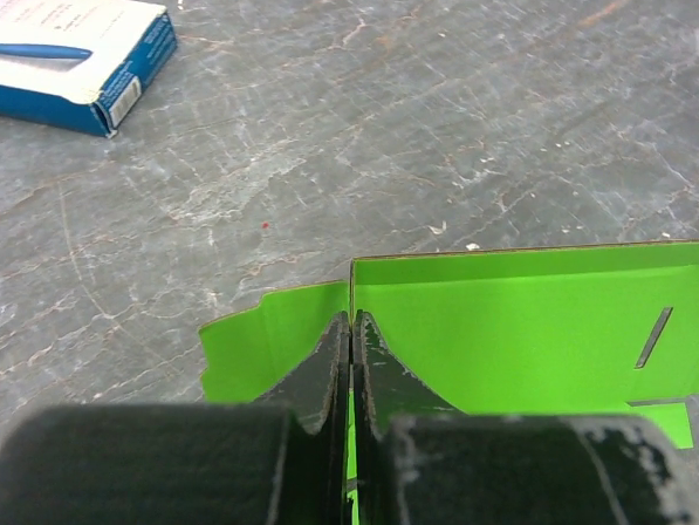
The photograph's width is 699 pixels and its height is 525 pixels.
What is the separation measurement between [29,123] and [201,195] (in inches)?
5.93

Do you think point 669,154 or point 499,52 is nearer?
point 669,154

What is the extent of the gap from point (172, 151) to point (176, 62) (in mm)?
98

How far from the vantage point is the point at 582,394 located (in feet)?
0.692

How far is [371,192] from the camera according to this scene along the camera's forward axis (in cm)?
30.8

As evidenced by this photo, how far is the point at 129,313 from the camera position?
0.862ft

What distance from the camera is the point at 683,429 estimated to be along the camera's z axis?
0.745 feet

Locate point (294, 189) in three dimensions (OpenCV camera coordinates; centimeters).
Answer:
(-3.7, -4.9, 30.9)

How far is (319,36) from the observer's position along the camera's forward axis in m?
0.394

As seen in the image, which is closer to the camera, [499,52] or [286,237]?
[286,237]

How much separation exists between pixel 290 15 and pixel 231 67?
84mm

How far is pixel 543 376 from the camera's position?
7.93 inches

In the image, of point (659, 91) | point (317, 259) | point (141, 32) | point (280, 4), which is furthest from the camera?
point (280, 4)

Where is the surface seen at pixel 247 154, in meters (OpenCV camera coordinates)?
(-0.072, -0.076, 0.325)

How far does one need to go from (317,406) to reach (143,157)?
297mm

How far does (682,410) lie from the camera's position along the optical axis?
0.748ft

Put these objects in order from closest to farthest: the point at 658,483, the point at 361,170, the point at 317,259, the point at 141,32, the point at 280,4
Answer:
the point at 658,483 < the point at 317,259 < the point at 361,170 < the point at 141,32 < the point at 280,4

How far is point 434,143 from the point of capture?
33.2 cm

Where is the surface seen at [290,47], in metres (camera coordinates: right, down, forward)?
(-0.049, -0.180, 0.386)

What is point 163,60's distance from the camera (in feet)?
1.205

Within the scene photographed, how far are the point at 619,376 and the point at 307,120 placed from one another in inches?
10.25

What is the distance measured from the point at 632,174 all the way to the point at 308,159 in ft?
0.755

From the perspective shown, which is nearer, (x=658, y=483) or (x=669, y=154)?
(x=658, y=483)
